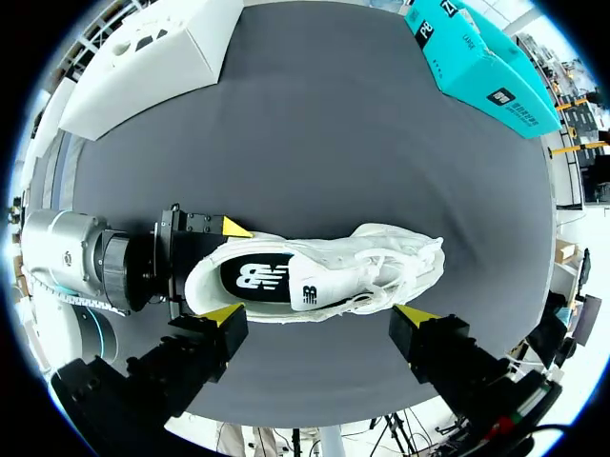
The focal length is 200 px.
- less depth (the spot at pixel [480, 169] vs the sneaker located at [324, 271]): the sneaker located at [324, 271]
